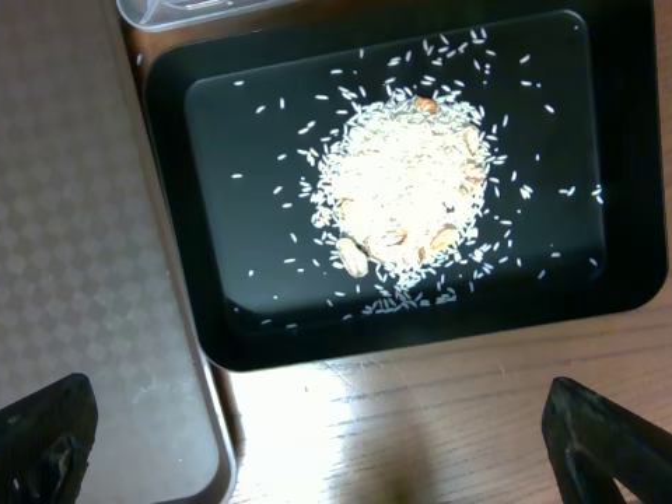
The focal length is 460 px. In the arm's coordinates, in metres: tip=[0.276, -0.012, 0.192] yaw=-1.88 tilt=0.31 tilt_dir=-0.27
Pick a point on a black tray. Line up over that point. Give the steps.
Black tray: at (587, 39)
Where the gripper would land: (319, 266)
Offset right in the picture: about 0.160 m
Offset up in the picture: about 0.139 m
Picture right, in the arm's axes = (cos(yaw), sin(yaw)) = (cos(-1.88), sin(-1.88)) = (-0.304, -0.953)
Picture up, in the arm's axes = (-sin(yaw), cos(yaw)) = (0.953, -0.304)
Move = offset right * picture right + offset up * picture up = 0.160 * (-0.304, -0.953) + 0.139 * (0.953, -0.304) = (0.084, -0.195) m
New position = tip + move = (0.276, -0.012) + (0.084, -0.195) = (0.360, -0.207) m
Length of the move = sqrt(0.084^2 + (-0.195)^2) = 0.212 m
Lined up before moving (within 0.02 m)? 0.212 >= 0.02, so no
